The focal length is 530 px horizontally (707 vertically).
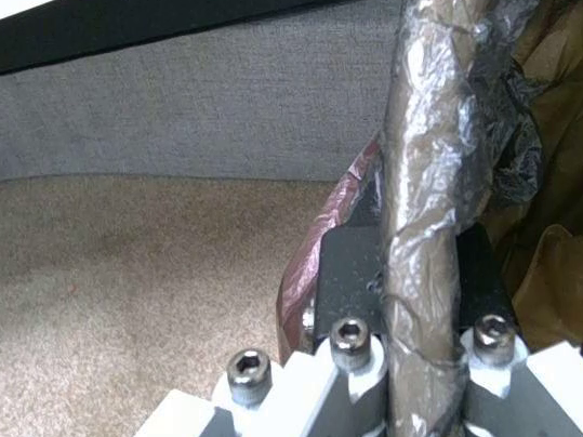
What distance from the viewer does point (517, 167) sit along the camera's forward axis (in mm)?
157

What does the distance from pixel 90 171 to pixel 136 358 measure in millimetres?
209

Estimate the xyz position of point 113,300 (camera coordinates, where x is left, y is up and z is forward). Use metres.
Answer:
(0.188, -0.064, 0.597)

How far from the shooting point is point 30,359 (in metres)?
0.580

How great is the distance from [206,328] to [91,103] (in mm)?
221

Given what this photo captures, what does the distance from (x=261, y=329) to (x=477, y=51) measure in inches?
17.76

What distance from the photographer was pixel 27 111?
0.610 metres

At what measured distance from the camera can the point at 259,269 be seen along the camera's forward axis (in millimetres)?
581

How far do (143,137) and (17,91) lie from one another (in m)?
0.130

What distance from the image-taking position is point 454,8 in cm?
11.1

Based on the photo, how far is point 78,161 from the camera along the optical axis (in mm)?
662

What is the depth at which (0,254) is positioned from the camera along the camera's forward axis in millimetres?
658

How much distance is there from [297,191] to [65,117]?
0.862 ft

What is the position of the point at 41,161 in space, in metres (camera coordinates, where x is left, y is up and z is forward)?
(0.296, 0.052, 0.667)

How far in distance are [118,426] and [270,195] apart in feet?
0.780

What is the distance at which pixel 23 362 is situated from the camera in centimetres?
57.9

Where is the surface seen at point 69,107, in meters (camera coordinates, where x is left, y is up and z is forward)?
(0.238, 0.092, 0.600)

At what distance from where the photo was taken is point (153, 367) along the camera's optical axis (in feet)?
1.804
